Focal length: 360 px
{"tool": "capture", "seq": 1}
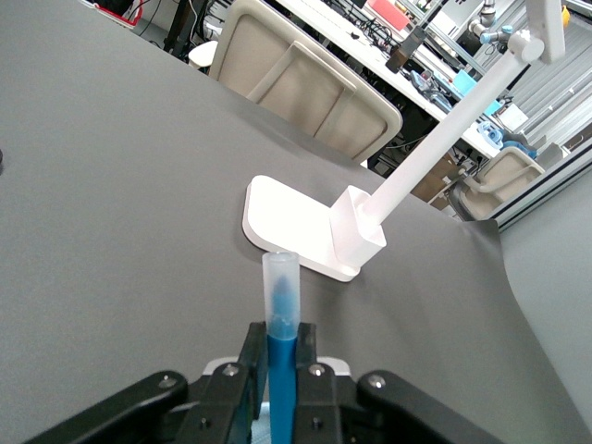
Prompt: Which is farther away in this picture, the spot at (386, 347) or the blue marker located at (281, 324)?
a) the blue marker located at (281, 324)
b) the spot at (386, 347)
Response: b)

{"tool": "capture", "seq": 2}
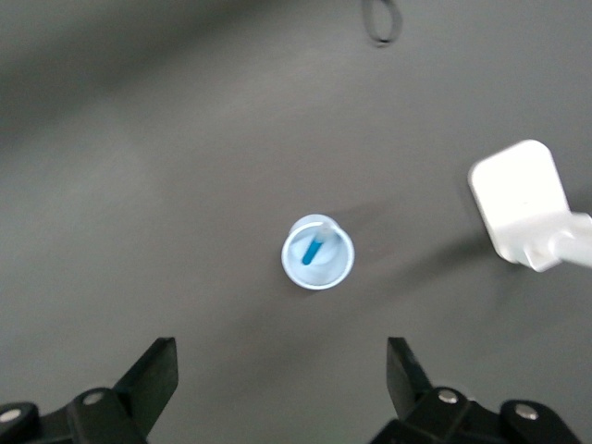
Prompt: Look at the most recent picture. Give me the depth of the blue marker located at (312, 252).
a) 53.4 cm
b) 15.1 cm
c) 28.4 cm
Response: a)

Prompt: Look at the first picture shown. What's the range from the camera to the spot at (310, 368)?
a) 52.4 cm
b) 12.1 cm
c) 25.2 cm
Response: b)

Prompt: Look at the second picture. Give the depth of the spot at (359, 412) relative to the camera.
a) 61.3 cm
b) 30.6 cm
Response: a)

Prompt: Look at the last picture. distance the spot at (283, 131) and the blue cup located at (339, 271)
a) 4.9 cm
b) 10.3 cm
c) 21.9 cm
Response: c)

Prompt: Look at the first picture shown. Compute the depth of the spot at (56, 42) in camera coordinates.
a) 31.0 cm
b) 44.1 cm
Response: b)

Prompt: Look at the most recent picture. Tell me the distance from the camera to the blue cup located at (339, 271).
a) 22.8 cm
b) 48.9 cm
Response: b)

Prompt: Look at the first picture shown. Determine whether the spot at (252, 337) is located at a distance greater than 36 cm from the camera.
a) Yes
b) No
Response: b)

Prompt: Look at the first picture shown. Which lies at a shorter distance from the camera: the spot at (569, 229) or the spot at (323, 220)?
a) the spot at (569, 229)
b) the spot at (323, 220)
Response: b)

